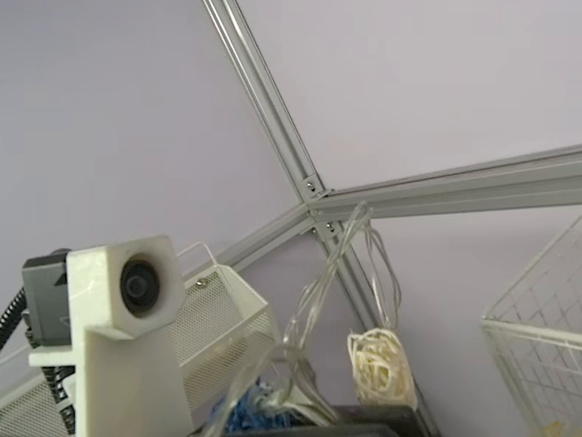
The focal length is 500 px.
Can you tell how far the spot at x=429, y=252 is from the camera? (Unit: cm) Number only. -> 55.4
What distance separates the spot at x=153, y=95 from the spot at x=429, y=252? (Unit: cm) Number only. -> 39.5
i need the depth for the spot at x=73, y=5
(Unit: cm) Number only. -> 63.8
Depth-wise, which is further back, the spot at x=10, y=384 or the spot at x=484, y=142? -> spot at x=10, y=384
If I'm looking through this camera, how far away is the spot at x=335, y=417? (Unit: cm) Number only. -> 15.3
